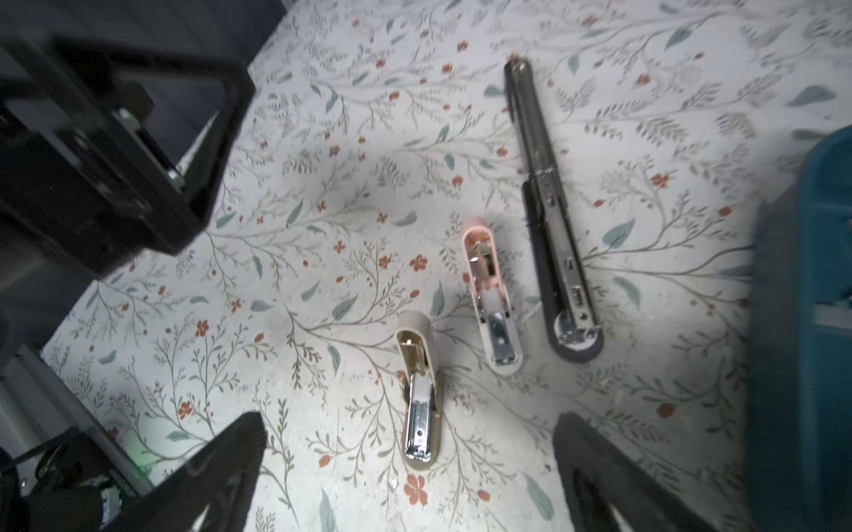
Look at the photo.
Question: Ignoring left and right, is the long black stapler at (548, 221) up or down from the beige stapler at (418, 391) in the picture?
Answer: up

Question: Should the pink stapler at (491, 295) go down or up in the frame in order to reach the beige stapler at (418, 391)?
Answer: down

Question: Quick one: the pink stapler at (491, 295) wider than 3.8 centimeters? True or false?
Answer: False.

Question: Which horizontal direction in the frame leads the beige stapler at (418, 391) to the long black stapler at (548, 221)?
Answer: right

